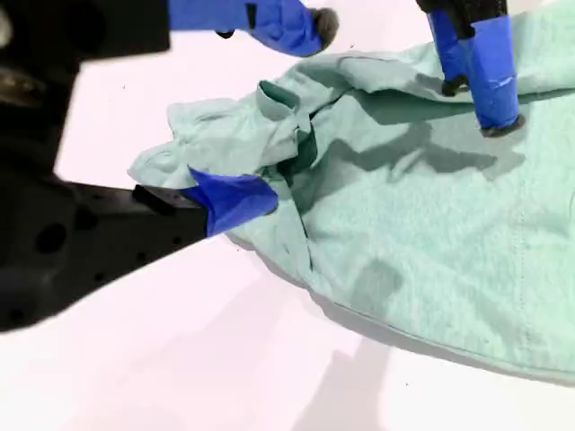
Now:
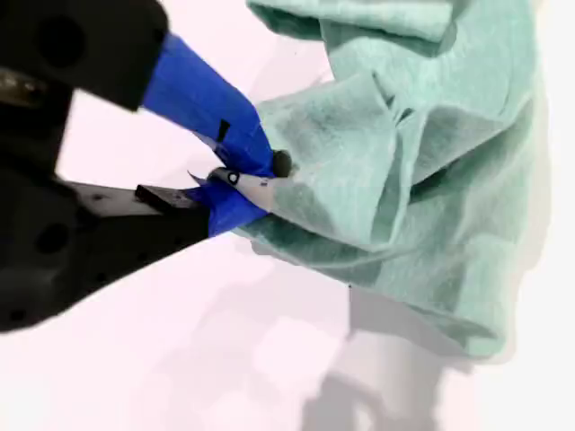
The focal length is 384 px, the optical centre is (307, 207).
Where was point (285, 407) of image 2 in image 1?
[153, 347]
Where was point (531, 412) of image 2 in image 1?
[317, 341]
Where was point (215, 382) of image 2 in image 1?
[105, 329]
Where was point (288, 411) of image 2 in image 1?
[154, 350]
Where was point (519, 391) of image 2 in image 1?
[316, 327]
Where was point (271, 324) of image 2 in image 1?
[171, 283]
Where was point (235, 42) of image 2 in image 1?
[230, 91]
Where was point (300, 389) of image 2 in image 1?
[171, 332]
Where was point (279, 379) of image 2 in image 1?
[159, 325]
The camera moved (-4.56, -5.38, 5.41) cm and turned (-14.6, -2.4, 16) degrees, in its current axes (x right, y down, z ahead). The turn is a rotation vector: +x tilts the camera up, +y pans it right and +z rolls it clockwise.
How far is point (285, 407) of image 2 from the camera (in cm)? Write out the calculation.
In image 1: (153, 347)
Lens distortion: too large to triangulate
Estimated depth ~ 17.8 cm
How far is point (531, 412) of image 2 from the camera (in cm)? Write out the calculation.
In image 1: (317, 341)
Lens distortion: too large to triangulate
Estimated depth ~ 12.1 cm
